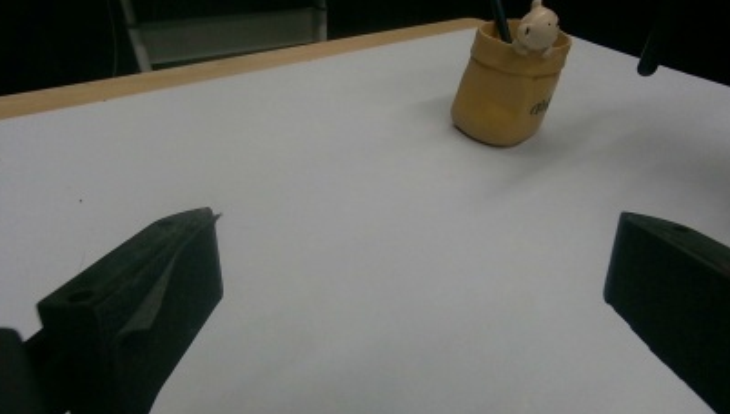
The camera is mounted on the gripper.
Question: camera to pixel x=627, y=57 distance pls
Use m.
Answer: 0.513 meters.

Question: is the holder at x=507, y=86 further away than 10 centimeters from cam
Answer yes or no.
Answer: Yes.

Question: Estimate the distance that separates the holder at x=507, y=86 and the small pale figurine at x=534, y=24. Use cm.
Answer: 4.6 centimeters.

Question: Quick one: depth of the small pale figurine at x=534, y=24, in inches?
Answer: 10.0 inches.

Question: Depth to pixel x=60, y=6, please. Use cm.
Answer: 132.0 centimeters.

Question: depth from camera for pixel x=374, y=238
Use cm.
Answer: 23.3 centimeters.

